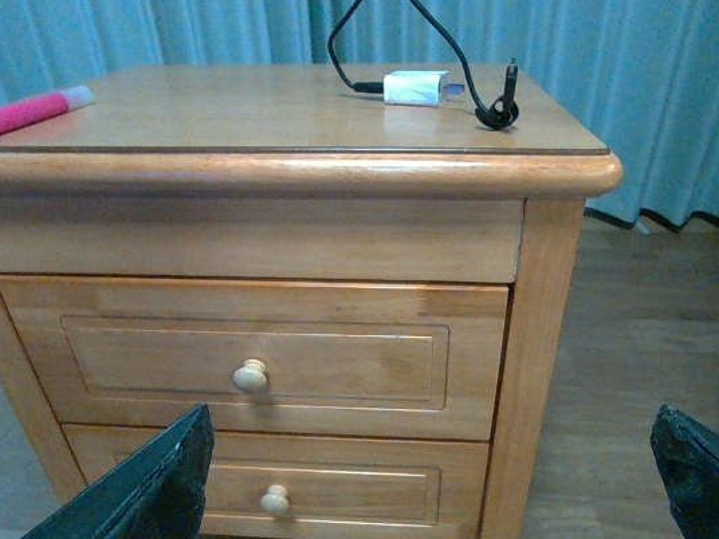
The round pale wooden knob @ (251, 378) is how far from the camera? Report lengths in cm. The depth of the round pale wooden knob @ (251, 378) is 40.0cm.
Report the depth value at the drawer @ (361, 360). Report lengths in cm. The drawer @ (361, 360) has a depth from the camera of 39.9cm.
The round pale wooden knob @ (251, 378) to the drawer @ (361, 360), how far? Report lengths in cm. As the crow flies, the round pale wooden knob @ (251, 378) to the drawer @ (361, 360) is 8.4cm.
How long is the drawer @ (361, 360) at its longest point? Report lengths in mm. The estimated length of the drawer @ (361, 360) is 366mm.
